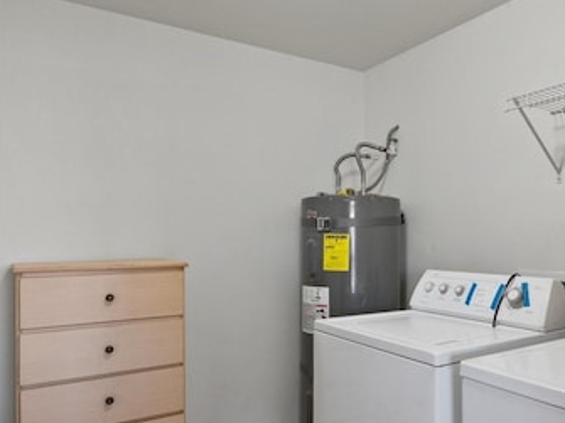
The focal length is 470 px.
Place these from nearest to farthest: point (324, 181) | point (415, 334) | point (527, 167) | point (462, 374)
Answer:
point (462, 374)
point (415, 334)
point (527, 167)
point (324, 181)

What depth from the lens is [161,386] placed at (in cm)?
204

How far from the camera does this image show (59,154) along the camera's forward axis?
2.34 meters

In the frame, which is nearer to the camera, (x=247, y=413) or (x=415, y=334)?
(x=415, y=334)

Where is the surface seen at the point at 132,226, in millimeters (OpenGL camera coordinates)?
(-698, -83, -2434)

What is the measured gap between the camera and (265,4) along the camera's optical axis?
2.29 m

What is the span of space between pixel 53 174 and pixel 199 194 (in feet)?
2.12

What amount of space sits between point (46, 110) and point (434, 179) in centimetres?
185

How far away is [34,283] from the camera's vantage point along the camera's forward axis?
6.16 feet

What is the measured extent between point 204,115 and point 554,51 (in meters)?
1.71

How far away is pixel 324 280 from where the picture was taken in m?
2.41

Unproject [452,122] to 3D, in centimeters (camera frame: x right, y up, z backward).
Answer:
(88, 45, -234)

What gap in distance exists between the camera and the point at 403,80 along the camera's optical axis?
8.90ft

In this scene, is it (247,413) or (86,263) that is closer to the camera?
(86,263)

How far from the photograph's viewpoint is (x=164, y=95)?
8.38ft

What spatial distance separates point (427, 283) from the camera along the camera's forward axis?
1.99m

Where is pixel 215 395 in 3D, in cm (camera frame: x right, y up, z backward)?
(-34, -98, -254)

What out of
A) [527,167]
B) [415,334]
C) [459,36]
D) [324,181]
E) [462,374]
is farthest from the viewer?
[324,181]

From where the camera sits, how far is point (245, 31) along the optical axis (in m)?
2.59

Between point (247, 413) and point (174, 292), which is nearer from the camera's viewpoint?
point (174, 292)

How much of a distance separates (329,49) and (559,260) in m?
1.71

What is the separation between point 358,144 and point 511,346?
179cm

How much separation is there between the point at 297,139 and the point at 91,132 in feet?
3.50
